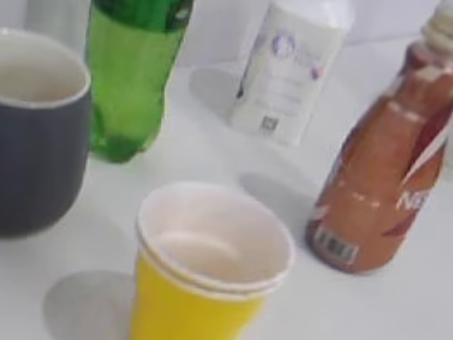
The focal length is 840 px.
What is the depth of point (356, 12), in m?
0.76
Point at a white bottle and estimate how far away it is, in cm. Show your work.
Pixel: (294, 47)
Edges: (258, 31), (331, 62)
Size in the image = sqrt((331 - 258)**2 + (62 - 31)**2) = 79 px
Actual size ~ 5.3 cm
Distance = focal length * actual size / size in the image = 840 * 5.3 / 79 = 56.4 cm
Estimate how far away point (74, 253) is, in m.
0.46
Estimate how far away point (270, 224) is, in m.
0.39
